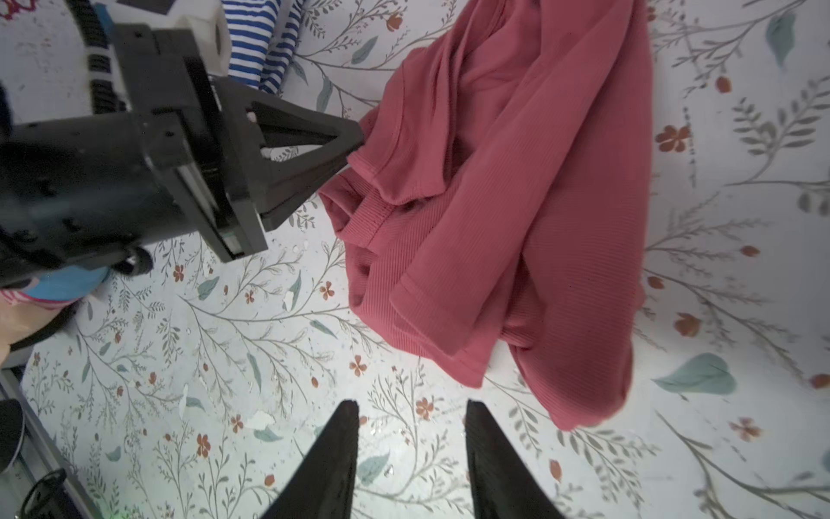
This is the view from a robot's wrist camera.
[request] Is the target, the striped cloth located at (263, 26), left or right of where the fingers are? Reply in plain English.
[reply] Easy: left.
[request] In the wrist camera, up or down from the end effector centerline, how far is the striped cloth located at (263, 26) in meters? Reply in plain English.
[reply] Estimate: 0.146 metres up.
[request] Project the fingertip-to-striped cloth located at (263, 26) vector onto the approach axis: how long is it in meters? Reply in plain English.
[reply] It's 0.270 metres.
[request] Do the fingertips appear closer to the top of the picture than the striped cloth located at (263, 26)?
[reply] No.
